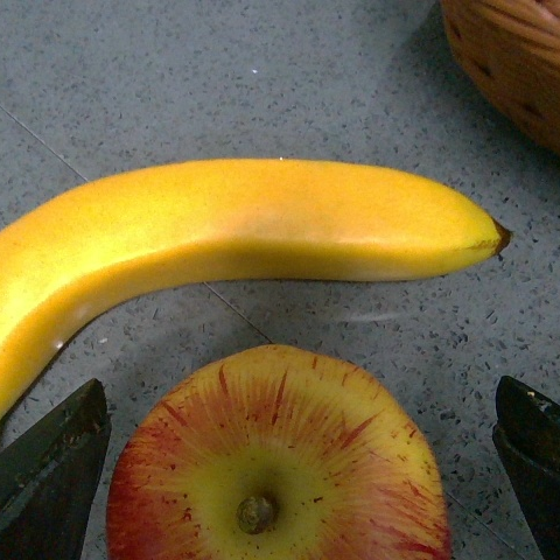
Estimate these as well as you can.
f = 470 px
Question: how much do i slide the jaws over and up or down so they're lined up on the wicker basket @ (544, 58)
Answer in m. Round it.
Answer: Right 0.08 meters; up 0.06 meters

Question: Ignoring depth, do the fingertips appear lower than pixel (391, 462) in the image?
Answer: No

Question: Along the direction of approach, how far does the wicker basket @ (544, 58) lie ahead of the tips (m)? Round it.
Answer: 0.07 meters

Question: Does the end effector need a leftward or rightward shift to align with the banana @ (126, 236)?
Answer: Left

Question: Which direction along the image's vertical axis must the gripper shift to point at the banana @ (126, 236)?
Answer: Up

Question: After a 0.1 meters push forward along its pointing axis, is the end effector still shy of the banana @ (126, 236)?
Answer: No

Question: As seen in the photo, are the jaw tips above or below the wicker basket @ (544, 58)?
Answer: Below

